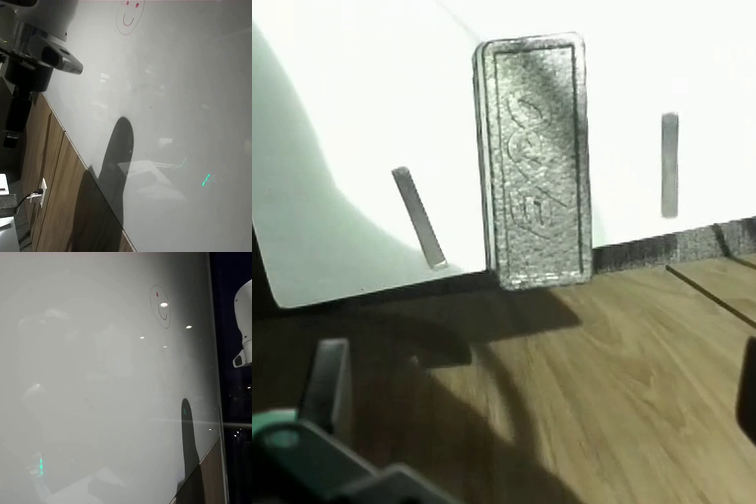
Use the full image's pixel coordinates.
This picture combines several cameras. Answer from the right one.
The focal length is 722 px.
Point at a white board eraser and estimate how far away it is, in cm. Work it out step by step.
Pixel: (538, 168)
Edges: (527, 36), (541, 287)
Span in the image = sqrt((541 - 527)^2 + (287 - 36)^2) = 251 px
True span: about 12.4 cm
Depth = focal length * true span / span in the image = 722 * 12.4 / 251 = 35.7 cm
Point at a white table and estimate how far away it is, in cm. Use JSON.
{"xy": [342, 64], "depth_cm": 38.4}
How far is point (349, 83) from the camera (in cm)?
38.6
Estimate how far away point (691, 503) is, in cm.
52.0
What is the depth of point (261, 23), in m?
0.38
